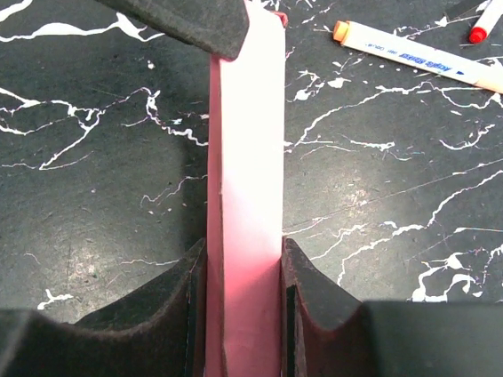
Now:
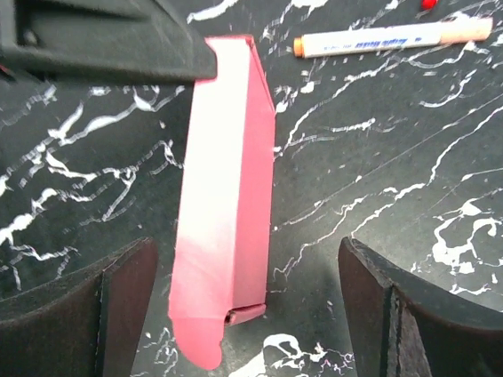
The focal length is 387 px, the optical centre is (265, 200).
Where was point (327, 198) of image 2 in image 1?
[327, 216]
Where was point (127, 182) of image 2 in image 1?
[85, 126]
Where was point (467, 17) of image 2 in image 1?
[502, 66]
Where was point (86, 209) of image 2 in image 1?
[15, 146]
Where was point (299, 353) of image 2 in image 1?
out of view
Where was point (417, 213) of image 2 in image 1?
[408, 255]
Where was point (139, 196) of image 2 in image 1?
[98, 149]
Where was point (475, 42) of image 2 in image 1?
[502, 95]
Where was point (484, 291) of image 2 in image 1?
hidden
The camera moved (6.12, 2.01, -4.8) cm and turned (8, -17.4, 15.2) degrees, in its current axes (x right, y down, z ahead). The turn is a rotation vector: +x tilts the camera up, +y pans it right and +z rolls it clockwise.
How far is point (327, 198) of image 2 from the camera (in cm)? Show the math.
Same point in image 1: (327, 216)
Lens distortion: small
Corrected for the turn = (327, 216) rotated by (-8, 17.4, -15.2) degrees = (469, 239)
Disparity in x = 469 - 327 = 142 px
Pixels from centre = 469 - 265 = 204 px
Depth = (focal length * move right - pixels from centre * move ahead) / disparity = (387 * 6.12 - 204 * (-4.8)) / 142 = (2368.44 - (-979.2)) / 142 = 3347.64 / 142 = 23.6 cm
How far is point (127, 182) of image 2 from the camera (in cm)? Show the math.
Same point in image 1: (85, 126)
Lens distortion: small
Corrected for the turn = (85, 126) rotated by (-8, 17.4, -15.2) degrees = (209, 215)
Disparity in x = 209 - 127 = 82 px
Pixels from centre = 209 - 265 = -56 px
Depth = (focal length * move right - pixels from centre * move ahead) / disparity = (387 * 6.12 - (-56) * (-4.8)) / 82 = (2368.44 - 268.8) / 82 = 2099.64 / 82 = 25.6 cm
